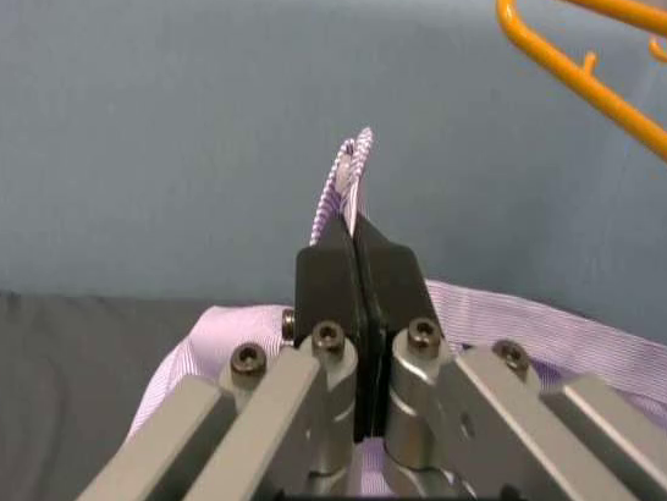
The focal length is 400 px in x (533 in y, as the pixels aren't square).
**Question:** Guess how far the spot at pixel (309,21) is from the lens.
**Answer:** ~50.7 centimeters

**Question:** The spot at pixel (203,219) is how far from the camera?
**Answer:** ~58.1 centimeters

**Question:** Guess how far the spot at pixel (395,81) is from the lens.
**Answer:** ~55.6 centimeters

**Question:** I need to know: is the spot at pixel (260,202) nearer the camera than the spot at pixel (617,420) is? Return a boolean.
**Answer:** false

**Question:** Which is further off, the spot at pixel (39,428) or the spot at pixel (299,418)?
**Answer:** the spot at pixel (39,428)

